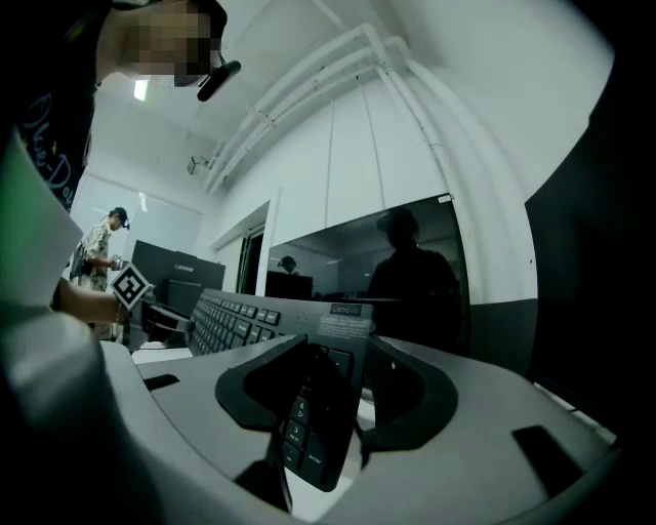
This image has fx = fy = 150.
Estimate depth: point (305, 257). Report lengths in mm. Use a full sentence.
Measured from the camera, point (305, 257) is 457 mm away.
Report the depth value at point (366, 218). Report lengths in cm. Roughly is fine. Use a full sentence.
From the lens, point (366, 218) is about 35 cm away.
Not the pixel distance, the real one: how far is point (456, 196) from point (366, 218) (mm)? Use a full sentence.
The Euclidean distance from point (456, 196) to point (366, 218) measures 312 mm.
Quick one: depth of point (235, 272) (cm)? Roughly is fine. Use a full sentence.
The distance between the lens and point (235, 272) is 174 cm.
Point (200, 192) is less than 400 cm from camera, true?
Yes
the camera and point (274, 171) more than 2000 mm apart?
No
